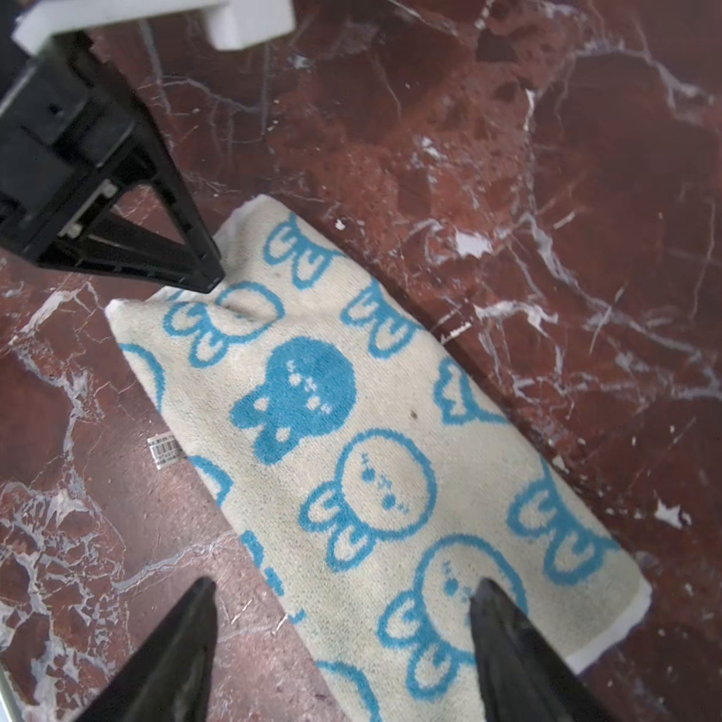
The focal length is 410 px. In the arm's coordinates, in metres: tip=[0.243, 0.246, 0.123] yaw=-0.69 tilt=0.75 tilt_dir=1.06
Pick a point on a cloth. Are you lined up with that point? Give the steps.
Cloth: at (375, 479)
Spot straight below the gripper: (370, 538)
Offset right in the image: about 0.004 m
Offset up in the image: about 0.025 m
Image right, in the arm's axes = (cos(yaw), sin(yaw)) = (cos(-0.69), sin(-0.69)) = (0.771, -0.637)
Image up, in the arm's axes = (-sin(yaw), cos(yaw)) = (0.637, 0.771)
Move = offset right * image right + offset up * image up = 0.004 * (0.771, -0.637) + 0.025 * (0.637, 0.771) = (0.019, 0.017) m
Target = tip + move = (0.243, 0.246) + (0.019, 0.017) = (0.262, 0.263) m
Distance to move = sqrt(0.019^2 + 0.017^2) = 0.025 m
Lined up (within 0.02 m)? 0.025 >= 0.02, so no
